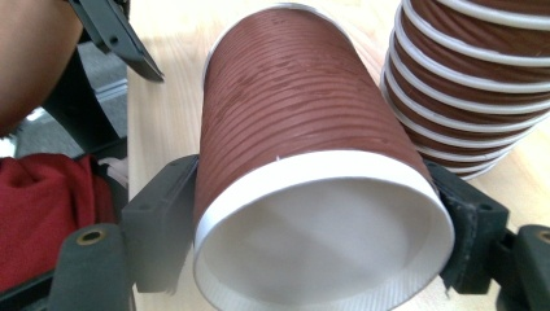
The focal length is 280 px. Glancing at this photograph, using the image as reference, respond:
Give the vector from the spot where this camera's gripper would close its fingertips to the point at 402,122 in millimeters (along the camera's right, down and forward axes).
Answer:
(64, -25, 48)

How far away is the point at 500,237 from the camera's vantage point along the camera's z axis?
0.213 ft

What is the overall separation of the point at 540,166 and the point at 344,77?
188mm

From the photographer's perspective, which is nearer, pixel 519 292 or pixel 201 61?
pixel 519 292

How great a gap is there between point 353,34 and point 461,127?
17.2 centimetres

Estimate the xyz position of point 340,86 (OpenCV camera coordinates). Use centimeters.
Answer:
(1.7, -1.7, 7.1)

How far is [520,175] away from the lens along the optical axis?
0.589 ft

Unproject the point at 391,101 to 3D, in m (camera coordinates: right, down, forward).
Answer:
(0.069, -0.032, 0.167)

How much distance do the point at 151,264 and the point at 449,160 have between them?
165 millimetres

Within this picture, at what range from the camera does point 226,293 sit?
0.075 metres

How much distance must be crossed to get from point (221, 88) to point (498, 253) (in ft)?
0.271

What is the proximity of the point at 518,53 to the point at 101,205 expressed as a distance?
33.0 cm

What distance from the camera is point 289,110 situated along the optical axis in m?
0.063

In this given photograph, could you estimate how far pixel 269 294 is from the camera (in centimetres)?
7.9

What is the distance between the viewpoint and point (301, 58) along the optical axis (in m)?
0.079

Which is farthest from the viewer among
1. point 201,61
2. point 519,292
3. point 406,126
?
point 201,61

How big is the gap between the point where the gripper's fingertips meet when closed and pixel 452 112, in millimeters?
84

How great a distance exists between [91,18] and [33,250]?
0.683 ft

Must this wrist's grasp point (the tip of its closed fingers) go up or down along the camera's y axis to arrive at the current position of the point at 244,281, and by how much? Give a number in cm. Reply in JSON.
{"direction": "down", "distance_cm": 2.7}

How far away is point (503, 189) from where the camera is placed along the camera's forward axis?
176 mm

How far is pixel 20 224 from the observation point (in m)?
0.219

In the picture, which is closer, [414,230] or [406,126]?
[414,230]

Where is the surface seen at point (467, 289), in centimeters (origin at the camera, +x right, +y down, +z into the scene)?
(4.8, 3.4, 7.0)

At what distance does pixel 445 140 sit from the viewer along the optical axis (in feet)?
0.489

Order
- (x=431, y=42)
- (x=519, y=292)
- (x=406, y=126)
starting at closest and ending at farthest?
(x=519, y=292), (x=431, y=42), (x=406, y=126)

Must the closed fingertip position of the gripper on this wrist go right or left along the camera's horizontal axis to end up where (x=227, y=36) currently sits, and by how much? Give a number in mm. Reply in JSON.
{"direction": "left", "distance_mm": 26}

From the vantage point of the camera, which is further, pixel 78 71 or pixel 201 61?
pixel 78 71
